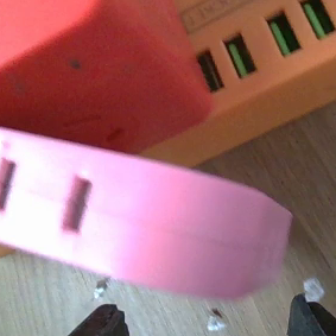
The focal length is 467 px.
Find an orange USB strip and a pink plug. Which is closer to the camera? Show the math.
Orange USB strip: pixel (276, 38), depth ≈ 12.0 cm
Pink plug: pixel (110, 210), depth ≈ 5.9 cm
Compare the depths: 5.9 < 12.0
Closer: pink plug
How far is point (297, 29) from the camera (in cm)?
11.7
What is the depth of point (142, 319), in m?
0.152
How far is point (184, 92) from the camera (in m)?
0.099
